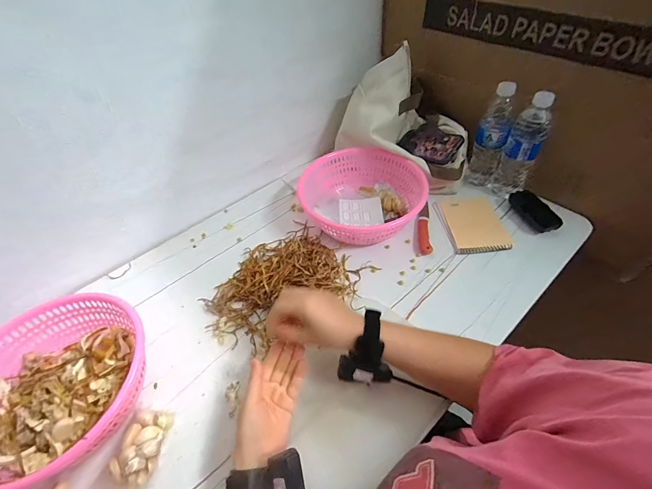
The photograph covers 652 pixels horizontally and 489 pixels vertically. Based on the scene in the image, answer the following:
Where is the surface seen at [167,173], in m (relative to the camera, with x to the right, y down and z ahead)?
(-0.303, -0.136, 0.616)

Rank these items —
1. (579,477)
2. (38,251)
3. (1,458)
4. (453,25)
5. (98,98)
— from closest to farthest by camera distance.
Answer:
1. (579,477)
2. (1,458)
3. (98,98)
4. (38,251)
5. (453,25)

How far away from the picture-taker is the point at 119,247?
0.638 m

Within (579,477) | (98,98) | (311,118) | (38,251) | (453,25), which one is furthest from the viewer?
(311,118)

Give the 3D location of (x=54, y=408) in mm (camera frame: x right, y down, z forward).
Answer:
(-370, 223, 440)

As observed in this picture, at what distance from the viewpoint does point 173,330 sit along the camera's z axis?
0.552 m

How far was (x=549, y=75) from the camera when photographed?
1.878 feet

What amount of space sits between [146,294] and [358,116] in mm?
561

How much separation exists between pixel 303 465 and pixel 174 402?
0.683 ft

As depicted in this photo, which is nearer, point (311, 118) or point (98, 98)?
point (98, 98)

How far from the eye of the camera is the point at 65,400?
44.4 centimetres

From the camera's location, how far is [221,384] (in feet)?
1.606

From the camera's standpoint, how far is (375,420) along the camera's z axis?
1.508 feet

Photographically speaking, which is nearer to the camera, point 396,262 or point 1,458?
point 1,458

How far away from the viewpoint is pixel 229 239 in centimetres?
68.4

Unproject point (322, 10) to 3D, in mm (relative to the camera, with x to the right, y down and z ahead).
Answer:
(-7, -471, 650)

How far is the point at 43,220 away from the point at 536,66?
89.8 centimetres

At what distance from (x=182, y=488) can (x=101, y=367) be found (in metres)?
0.209

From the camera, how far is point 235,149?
27.24 inches

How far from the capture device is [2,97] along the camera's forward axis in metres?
0.433

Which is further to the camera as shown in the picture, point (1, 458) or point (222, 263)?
point (222, 263)

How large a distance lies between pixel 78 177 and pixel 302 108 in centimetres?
46.2

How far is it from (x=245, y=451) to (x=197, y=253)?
40.7 centimetres
